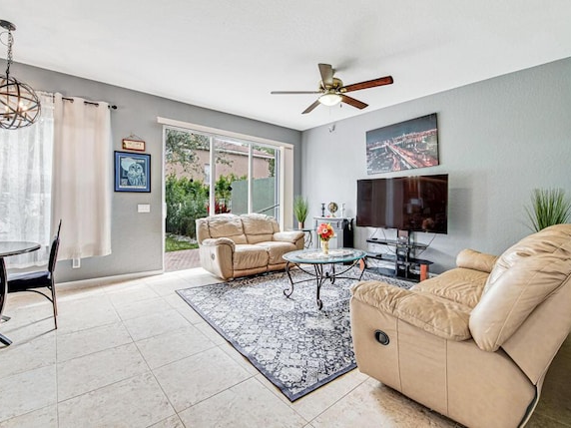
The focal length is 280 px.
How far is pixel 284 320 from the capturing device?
2546 mm

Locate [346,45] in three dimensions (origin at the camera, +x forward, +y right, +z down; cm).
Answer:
(280, 61, -169)

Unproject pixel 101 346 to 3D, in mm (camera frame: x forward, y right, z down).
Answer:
(2062, -1422, 1023)

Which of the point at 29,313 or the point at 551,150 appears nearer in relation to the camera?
the point at 29,313

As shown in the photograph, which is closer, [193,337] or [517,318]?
[517,318]

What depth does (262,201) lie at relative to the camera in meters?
5.67

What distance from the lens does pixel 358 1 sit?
2203 millimetres

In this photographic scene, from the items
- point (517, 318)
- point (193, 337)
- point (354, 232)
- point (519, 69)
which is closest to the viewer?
point (517, 318)

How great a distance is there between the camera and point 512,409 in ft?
3.90

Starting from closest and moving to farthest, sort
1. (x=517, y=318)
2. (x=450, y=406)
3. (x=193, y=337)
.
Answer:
(x=517, y=318), (x=450, y=406), (x=193, y=337)

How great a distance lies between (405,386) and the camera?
149 centimetres

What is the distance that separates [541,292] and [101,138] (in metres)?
4.40

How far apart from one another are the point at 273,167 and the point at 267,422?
495 cm

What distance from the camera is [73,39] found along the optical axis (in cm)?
264

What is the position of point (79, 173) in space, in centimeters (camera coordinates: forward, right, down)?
(338, -262, -52)

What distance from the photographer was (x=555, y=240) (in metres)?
1.40

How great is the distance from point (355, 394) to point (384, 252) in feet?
10.8

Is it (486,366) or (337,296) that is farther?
(337,296)

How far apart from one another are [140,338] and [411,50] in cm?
376

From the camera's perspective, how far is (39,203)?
311 centimetres

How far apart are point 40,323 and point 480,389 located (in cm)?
329

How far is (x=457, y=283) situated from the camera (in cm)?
233

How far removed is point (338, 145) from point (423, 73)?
80.9 inches
